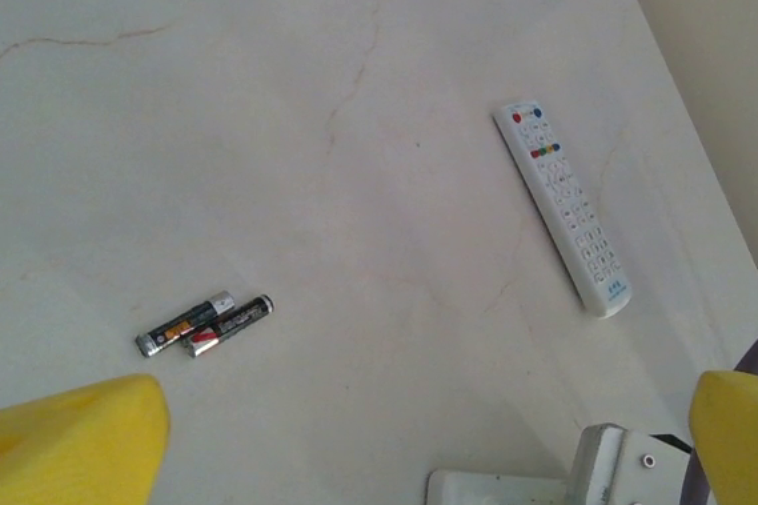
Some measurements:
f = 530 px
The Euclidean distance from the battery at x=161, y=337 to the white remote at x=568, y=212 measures 29.6 centimeters.
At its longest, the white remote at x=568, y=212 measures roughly 17.9 centimeters.
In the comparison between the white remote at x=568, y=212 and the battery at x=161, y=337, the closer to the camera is the battery.
